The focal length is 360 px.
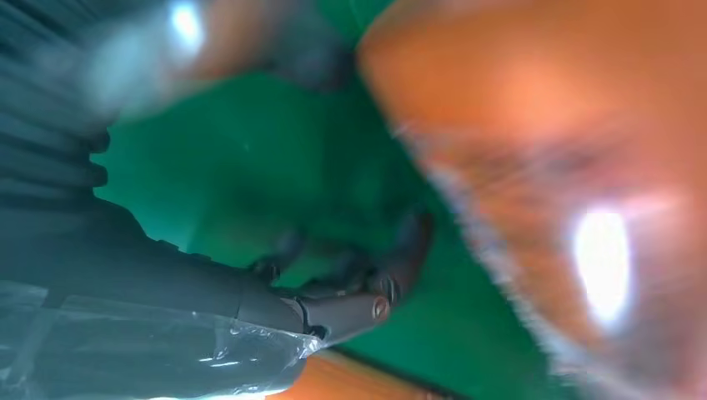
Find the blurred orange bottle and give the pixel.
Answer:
(543, 167)

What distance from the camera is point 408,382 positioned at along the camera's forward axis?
243 millimetres
